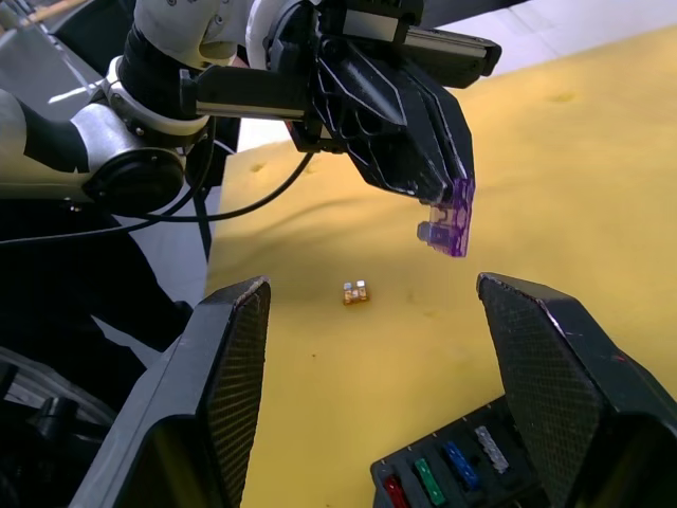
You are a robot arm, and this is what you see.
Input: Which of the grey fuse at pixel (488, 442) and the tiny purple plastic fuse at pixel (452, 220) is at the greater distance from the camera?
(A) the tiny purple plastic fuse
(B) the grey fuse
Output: B
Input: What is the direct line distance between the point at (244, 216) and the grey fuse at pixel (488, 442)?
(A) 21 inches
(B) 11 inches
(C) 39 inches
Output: B
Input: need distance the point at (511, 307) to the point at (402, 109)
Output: 2 inches
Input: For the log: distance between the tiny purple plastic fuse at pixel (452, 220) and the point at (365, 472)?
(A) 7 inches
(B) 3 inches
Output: A
